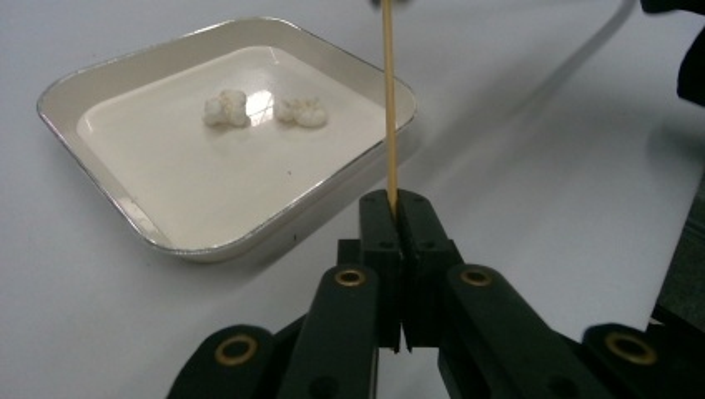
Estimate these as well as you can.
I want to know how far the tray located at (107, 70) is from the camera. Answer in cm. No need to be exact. 20 centimeters.
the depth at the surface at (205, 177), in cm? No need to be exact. 17 centimeters.
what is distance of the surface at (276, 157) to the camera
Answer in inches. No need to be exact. 7 inches.
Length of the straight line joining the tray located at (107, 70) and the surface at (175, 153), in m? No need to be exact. 0.07 meters.
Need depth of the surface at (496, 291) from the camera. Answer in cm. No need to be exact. 6 centimeters.
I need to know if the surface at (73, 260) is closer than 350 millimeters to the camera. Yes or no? Yes.
